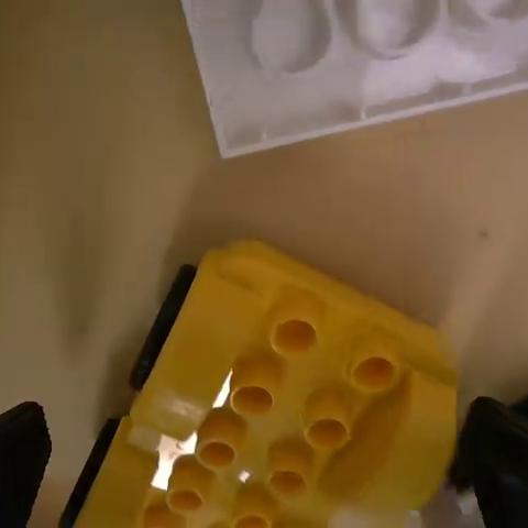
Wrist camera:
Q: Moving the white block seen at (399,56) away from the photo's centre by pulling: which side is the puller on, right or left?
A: Right.
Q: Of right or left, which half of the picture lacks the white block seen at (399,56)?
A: Left.
